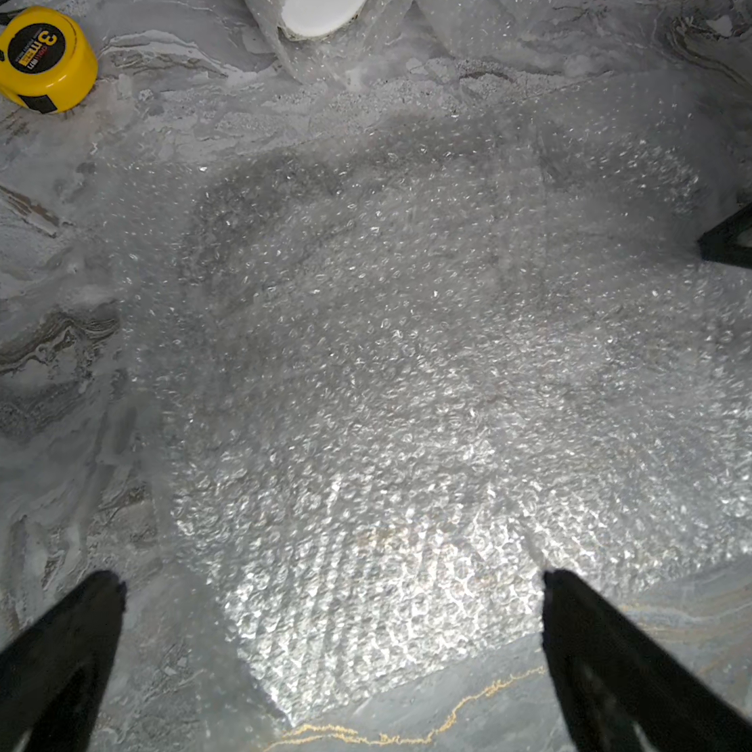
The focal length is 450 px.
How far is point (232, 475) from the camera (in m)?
0.260
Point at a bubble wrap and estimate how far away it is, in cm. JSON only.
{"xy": [493, 394], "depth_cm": 28.0}
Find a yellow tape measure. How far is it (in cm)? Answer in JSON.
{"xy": [42, 64], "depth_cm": 27.5}
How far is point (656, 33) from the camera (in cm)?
34.8
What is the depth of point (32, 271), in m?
0.277
